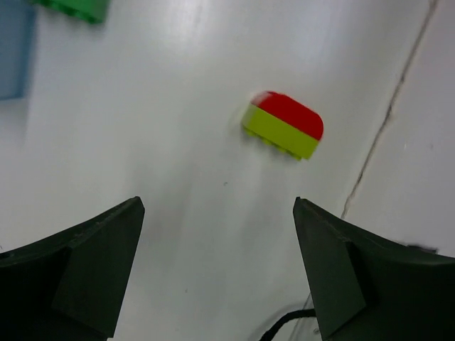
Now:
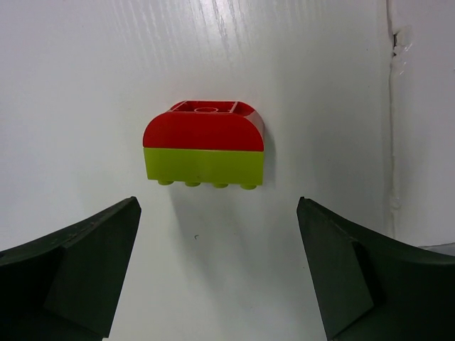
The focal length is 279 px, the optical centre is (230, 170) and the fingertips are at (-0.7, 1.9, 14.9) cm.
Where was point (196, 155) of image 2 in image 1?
[284, 126]
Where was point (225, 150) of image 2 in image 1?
[300, 130]
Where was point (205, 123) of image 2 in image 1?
[298, 109]
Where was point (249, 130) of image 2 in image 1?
[319, 124]
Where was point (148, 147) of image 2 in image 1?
[261, 108]
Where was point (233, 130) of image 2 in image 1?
[310, 121]
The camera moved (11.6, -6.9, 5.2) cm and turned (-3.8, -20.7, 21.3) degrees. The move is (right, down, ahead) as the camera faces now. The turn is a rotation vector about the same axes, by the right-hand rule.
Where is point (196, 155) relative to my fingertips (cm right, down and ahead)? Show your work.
Same point in image 1: (284, 126)
Lens distortion: small
With the camera's turn undone = (284, 126) rotated by (3.8, 20.7, -21.3) degrees = (373, 60)
Disparity in x = 373 − 196 = 177 px
Pixels from centre = 373 − 230 = 143 px
Depth = (focal length × move right − pixels from centre × move ahead) / disparity = (279 × 11.6 − 143 × 5.2) / 177 = (3236.4 − 743.6) / 177 = 2492.8 / 177 = 14.1 cm
Right of the camera = (x − centre x) × depth / focal length = (196 − 230) × 14.1 / 279 = -1.7 cm
Down from the camera = (y − centre y) × depth / focal length = (155 − 170) × 14.1 / 279 = -0.8 cm
From the fingertips = (right, down, depth) − fingertips = (-1.7, -0.8, 14.1) − (-0.7, 1.9, 14.9) = (-1.0, -2.7, -0.8) cm
Between the fingers? no
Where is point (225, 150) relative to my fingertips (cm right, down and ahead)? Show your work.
Same point in image 1: (300, 130)
Lens distortion: small
With the camera's turn undone = (300, 130) rotated by (3.8, 20.7, -21.3) degrees = (395, 55)
Disparity in x = 395 − 225 = 170 px
Pixels from centre = 395 − 230 = 165 px
Depth = (focal length × move right − pixels from centre × move ahead) / disparity = (279 × 11.6 − 165 × 5.2) / 170 = (3236.4 − 858) / 170 = 2378.4 / 170 = 14.0 cm
Right of the camera = (x − centre x) × depth / focal length = (225 − 230) × 14.0 / 279 = -0.3 cm
Down from the camera = (y − centre y) × depth / focal length = (150 − 170) × 14.0 / 279 = -1.0 cm
From the fingertips = (right, down, depth) − fingertips = (-0.3, -1.0, 14.0) − (-0.7, 1.9, 14.9) = (0.4, -2.9, -0.9) cm
Between the fingers? no
